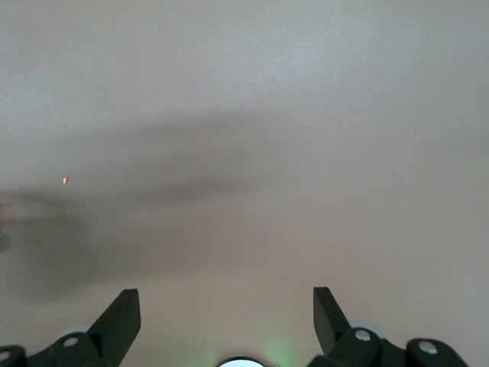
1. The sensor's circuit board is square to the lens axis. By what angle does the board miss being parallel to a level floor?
Approximately 18 degrees
